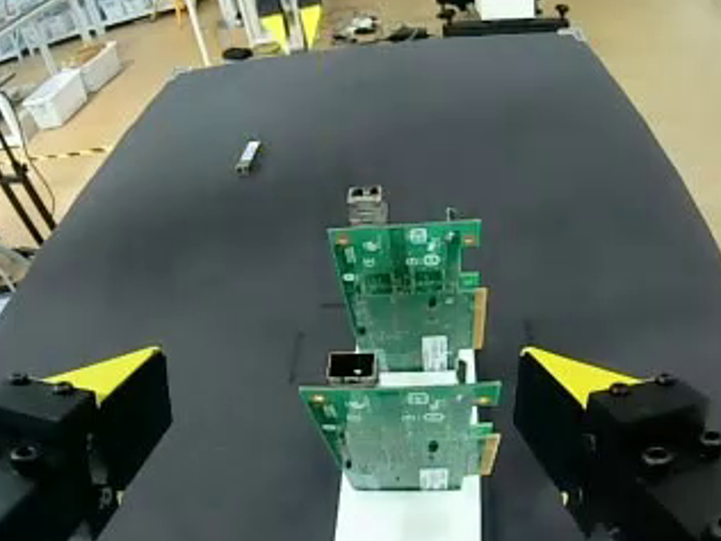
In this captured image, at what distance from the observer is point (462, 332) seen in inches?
9.95

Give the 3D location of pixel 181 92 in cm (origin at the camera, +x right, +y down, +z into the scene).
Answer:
(-28.3, -27.1, 68.0)

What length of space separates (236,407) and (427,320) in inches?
6.12

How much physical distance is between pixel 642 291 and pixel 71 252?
54.2 cm

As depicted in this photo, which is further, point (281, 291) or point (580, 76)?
point (580, 76)

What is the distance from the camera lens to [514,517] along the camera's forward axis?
0.791 ft

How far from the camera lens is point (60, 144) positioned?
232.9 cm

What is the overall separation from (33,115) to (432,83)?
299.9 cm

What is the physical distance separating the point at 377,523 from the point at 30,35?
539.8 centimetres

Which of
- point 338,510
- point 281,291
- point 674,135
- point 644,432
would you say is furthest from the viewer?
point 674,135

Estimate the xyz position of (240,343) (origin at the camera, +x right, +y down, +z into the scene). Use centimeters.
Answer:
(-8.9, 5.7, 35.4)

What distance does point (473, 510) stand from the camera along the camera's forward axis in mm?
247

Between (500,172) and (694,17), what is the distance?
10.170 feet

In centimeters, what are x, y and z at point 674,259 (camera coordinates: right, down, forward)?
(25.6, 0.1, 33.5)

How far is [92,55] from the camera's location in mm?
2781

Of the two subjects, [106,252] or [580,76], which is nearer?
[106,252]

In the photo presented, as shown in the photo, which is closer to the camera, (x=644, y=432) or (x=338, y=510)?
(x=644, y=432)

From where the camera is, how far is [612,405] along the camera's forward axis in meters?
0.07

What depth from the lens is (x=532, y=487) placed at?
0.25 meters

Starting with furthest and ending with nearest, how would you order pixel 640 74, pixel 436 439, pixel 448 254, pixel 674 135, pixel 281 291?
pixel 640 74, pixel 674 135, pixel 281 291, pixel 448 254, pixel 436 439

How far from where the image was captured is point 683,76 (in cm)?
180.1

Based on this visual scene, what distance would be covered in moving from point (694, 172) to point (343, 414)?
1.75 meters

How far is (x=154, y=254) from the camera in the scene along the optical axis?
43.6 cm
